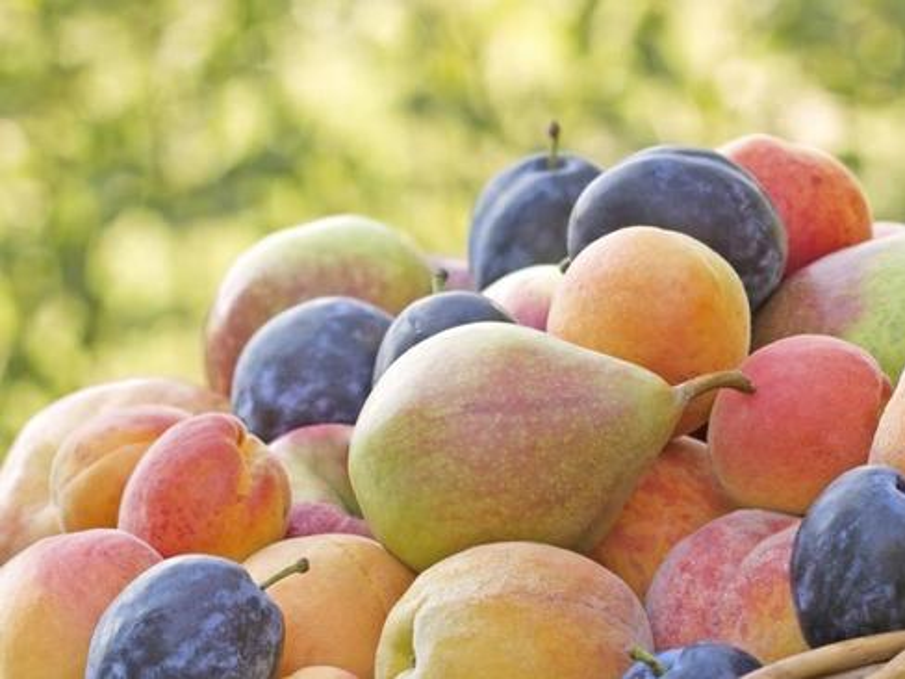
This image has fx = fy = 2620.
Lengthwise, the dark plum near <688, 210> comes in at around six centimetres.
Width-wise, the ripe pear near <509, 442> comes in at six centimetres.
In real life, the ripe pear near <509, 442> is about ten centimetres long.
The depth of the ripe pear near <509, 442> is sixty-five centimetres.
